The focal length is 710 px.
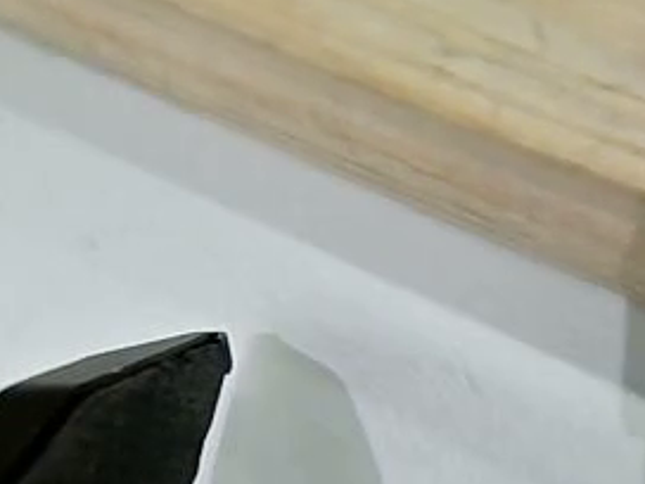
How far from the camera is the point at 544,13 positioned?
0.242 ft

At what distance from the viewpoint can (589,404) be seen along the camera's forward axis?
0.322 feet

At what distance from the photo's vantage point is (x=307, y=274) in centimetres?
12.1

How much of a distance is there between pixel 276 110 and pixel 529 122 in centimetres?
4.5

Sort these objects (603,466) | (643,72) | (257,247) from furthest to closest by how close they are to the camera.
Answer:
(257,247) > (603,466) > (643,72)

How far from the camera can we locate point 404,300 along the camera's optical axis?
0.113 m

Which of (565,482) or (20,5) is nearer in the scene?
(565,482)

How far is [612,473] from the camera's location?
0.094 m

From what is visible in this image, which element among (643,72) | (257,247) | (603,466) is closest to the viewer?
(643,72)

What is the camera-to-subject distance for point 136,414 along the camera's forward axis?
0.273 ft

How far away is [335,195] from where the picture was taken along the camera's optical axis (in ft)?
0.404

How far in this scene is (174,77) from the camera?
0.121 m

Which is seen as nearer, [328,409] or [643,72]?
[643,72]

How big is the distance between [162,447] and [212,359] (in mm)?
12

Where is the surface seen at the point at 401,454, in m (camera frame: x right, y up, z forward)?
(0.011, -0.032, 0.105)

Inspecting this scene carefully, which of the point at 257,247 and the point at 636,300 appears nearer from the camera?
the point at 636,300

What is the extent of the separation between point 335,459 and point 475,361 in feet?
0.084

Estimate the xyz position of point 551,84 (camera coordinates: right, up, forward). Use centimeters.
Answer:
(2.3, 1.6, 7.1)

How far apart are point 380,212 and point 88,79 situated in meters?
0.062

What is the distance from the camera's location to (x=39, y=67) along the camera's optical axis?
152 millimetres

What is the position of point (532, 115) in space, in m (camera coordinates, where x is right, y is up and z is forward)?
(0.021, 0.013, 0.071)

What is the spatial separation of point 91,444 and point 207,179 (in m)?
0.066

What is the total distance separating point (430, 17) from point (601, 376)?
56 mm
